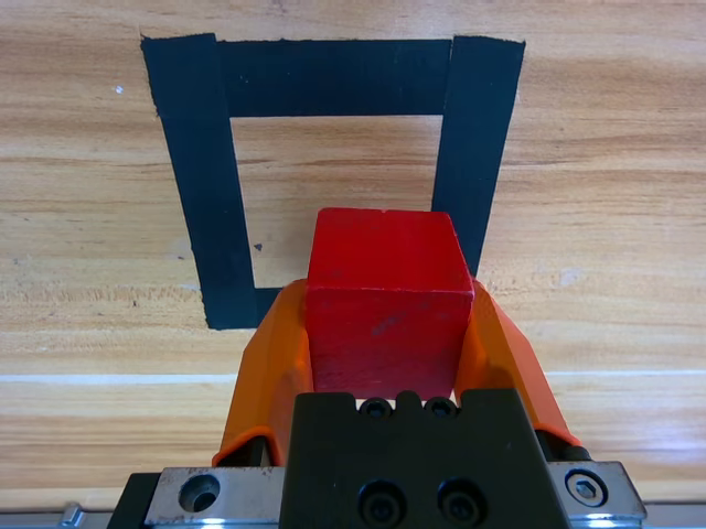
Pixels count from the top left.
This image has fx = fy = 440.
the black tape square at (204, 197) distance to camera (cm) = 14
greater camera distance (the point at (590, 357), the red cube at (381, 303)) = point at (590, 357)
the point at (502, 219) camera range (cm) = 15
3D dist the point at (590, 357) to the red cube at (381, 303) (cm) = 13
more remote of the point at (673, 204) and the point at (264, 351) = point at (673, 204)
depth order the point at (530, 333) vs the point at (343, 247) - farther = point at (530, 333)
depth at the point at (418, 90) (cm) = 12
